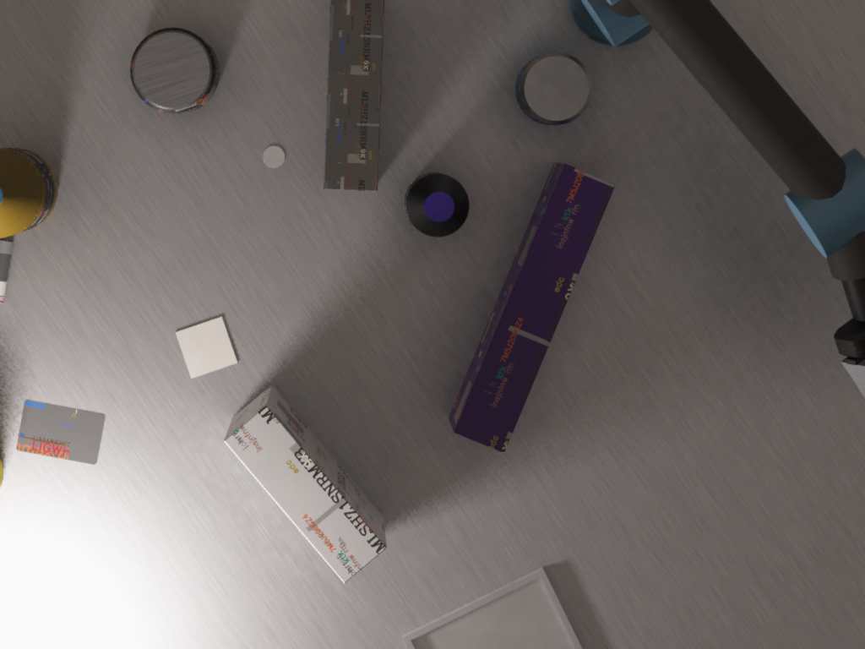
The tile at (206, 347) — depth? Roughly is fine. 3.8 meters
What's the camera's distance to the card at (60, 432)? Roughly is fine. 3.8 meters
How far into the scene is the spot at pixel (780, 108), counting from the camera? Roughly is fine. 3.4 meters
How far apart are the tile at (206, 347) and the box at (307, 483) in real space, point to point? Roughly is fine. 0.3 meters
Camera-to-can at (553, 89) range? Roughly is fine. 3.7 meters
What is the distance between the camera and the box at (307, 483)? Roughly is fine. 3.5 meters
